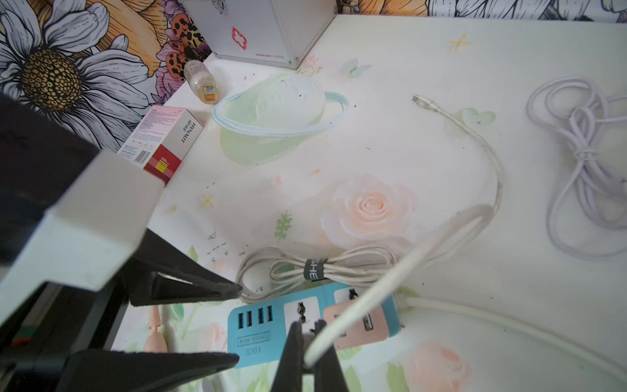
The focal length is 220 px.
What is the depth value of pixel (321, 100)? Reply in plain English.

It's roughly 35.3 cm from the lens.

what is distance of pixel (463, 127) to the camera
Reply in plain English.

25.8 cm or so.

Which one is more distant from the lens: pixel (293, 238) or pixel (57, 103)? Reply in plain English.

My answer is pixel (57, 103).

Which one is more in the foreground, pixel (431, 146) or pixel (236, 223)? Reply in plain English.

Pixel (431, 146) is the nearer one.

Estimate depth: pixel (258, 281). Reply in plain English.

It's 25.8 cm away.

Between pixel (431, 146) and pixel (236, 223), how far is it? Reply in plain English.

About 26.6 cm, straight-line.

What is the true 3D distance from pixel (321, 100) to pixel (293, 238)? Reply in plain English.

Close to 21.6 cm.

